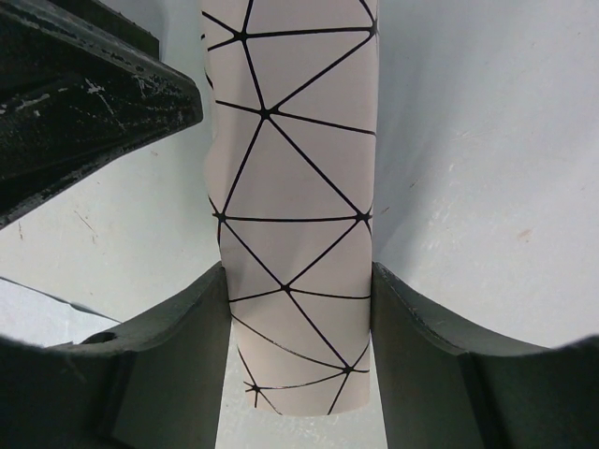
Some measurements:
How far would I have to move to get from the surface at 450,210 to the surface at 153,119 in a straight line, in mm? around 111 mm
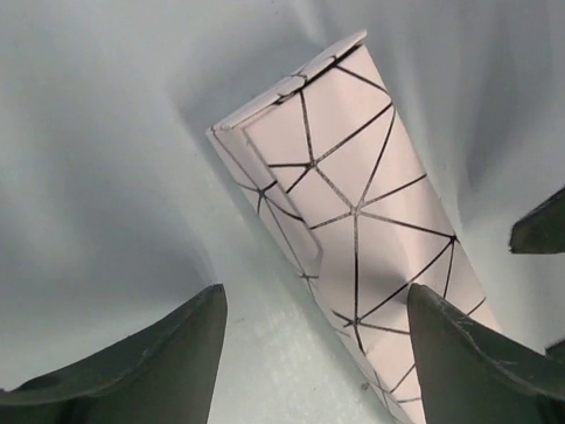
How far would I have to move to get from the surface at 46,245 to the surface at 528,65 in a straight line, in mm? around 204 mm
